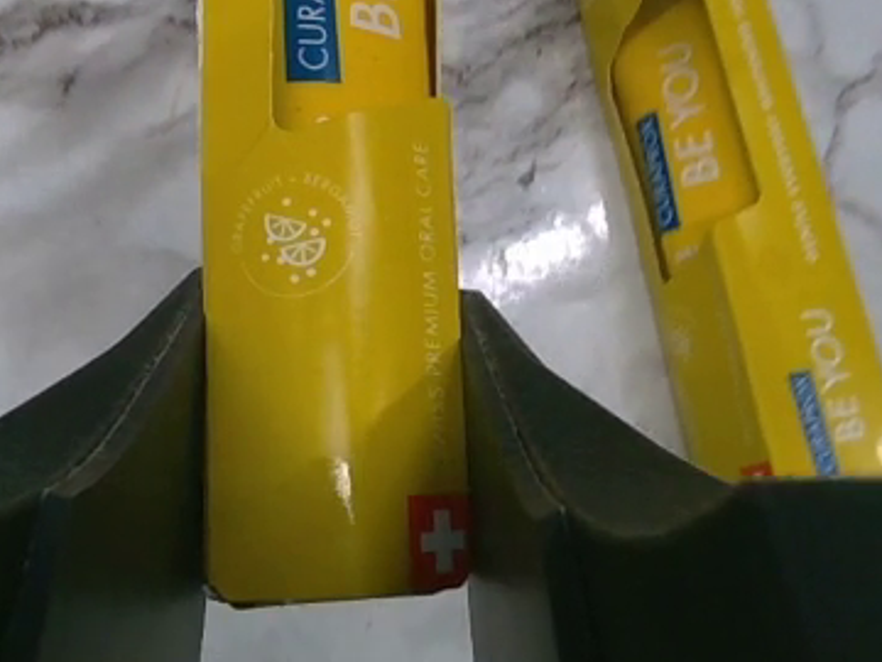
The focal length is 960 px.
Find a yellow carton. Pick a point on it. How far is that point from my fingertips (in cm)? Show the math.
Where the fingertips would meet: at (349, 314), depth ~ 14.9 cm
Yellow carton: at (768, 342), depth ~ 20.7 cm
Forward = object depth - fingertip depth = 20.7 - 14.9 = 5.8 cm
Right of the fingertips ~ 8.8 cm
Down from the fingertips ~ 1.3 cm
Straight-line distance = sqrt(forward**2 + right**2 + down**2) = sqrt(5.8**2 + 8.8**2 + 1.3**2) = 10.6 cm
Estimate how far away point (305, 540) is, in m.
0.11
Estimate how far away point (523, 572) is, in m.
0.07
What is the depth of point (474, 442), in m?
0.11
